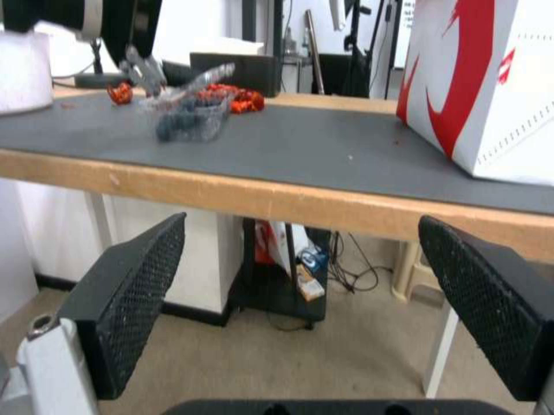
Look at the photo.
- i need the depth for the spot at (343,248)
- Approximately 1.74 m.
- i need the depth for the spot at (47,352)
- Approximately 0.06 m.
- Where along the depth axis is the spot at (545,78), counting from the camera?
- Approximately 0.24 m.
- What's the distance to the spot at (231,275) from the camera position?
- Approximately 1.28 m.
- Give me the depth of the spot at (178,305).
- Approximately 1.24 m.
